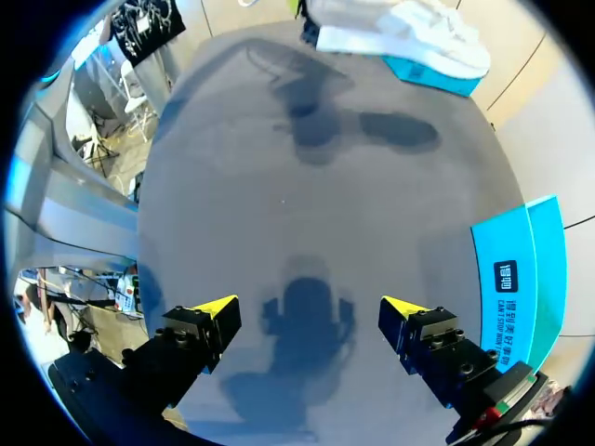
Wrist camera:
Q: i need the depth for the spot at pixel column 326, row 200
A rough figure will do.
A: 29 cm
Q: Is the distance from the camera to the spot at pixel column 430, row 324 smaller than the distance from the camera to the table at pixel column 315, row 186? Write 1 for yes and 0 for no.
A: 1
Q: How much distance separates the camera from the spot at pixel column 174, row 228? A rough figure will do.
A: 28 cm
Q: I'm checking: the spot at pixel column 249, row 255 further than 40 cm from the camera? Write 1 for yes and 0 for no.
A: 0
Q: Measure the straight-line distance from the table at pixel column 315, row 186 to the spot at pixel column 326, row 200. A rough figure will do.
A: 3 cm
